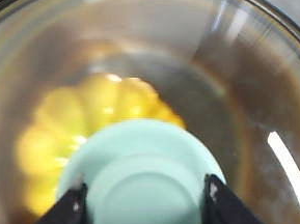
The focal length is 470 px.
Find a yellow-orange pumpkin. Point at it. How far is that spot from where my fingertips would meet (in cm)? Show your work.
Where the fingertips would meet: at (149, 194), depth ≈ 12.3 cm
Yellow-orange pumpkin: at (77, 123), depth ≈ 16.5 cm
Ahead = object depth - fingertip depth = 16.5 - 12.3 = 4.2 cm
Right of the fingertips ≈ -2.5 cm
Down from the fingertips ≈ -1.5 cm
Total distance = √(ahead² + right² + down²) = √(4.2² + (-2.5)² + (-1.5)²) = 5.1 cm
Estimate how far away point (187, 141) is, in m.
0.121
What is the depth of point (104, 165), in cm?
11.5
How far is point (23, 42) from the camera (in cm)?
15.7
